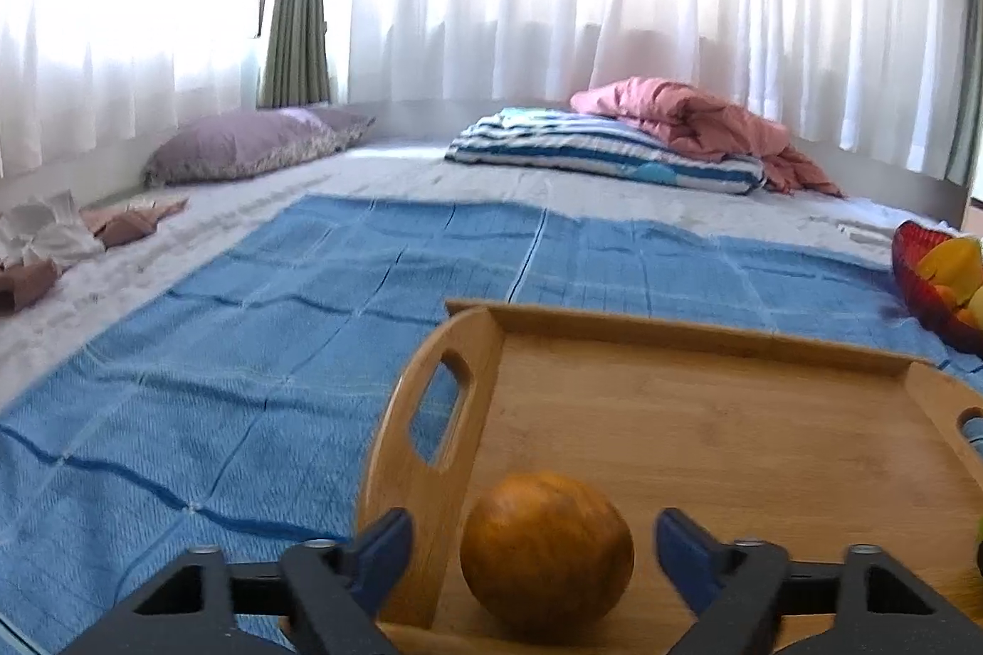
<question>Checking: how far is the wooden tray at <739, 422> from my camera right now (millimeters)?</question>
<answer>278 mm</answer>
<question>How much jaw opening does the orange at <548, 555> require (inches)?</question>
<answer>2.0 in</answer>
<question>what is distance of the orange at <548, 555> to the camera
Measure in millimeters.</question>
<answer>140 mm</answer>
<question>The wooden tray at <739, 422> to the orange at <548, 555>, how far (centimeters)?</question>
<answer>17.6 cm</answer>
